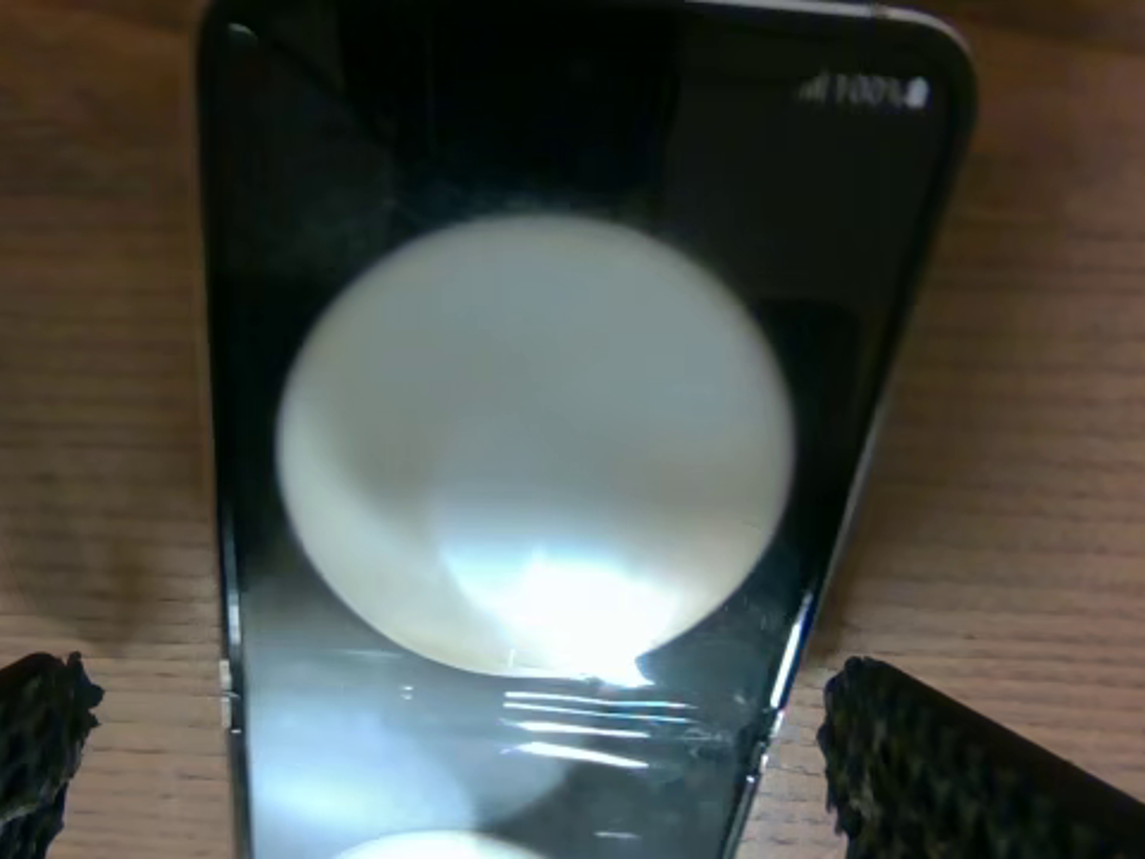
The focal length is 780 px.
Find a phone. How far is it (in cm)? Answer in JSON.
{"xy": [728, 132], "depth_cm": 7.2}
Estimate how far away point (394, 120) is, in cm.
7.3
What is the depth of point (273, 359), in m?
0.082
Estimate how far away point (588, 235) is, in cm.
7.5
